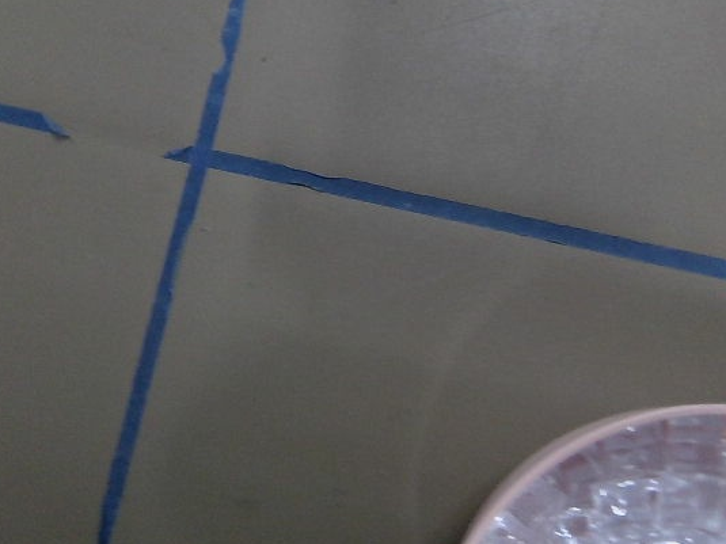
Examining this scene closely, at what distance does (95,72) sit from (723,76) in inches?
13.06

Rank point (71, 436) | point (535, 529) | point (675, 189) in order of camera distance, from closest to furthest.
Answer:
point (535, 529) < point (675, 189) < point (71, 436)

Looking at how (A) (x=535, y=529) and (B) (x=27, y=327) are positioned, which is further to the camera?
(B) (x=27, y=327)

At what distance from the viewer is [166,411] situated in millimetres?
335

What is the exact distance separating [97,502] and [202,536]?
0.060 meters

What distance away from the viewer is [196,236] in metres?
0.337

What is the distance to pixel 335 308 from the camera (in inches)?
12.98

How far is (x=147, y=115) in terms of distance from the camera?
34.2cm

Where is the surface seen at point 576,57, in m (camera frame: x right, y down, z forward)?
(0.111, -0.112, 0.324)

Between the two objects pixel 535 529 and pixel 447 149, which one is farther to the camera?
pixel 447 149

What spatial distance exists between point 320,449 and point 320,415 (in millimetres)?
18

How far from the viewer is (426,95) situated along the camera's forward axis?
0.330 meters

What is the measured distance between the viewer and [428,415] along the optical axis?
323 millimetres

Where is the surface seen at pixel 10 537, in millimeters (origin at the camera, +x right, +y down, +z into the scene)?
(-189, 143, 340)

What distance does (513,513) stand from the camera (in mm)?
273

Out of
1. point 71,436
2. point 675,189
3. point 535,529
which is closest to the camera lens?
point 535,529

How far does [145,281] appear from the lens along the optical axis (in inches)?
13.34

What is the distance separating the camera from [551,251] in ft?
1.053

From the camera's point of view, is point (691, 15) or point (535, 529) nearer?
point (535, 529)

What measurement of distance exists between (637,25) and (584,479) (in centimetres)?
22.9

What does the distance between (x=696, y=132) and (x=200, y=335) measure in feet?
0.915

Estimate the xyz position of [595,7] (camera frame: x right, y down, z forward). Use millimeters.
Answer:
(121, -138, 324)

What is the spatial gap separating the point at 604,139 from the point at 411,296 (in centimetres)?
12.9
